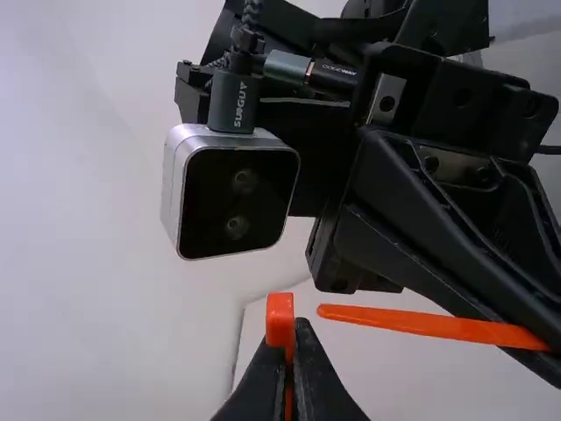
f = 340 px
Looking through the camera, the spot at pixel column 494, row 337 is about 75 mm away.
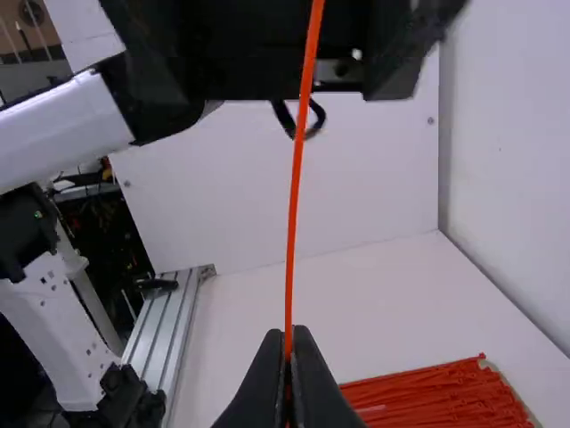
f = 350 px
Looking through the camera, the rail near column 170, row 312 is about 787 mm away.
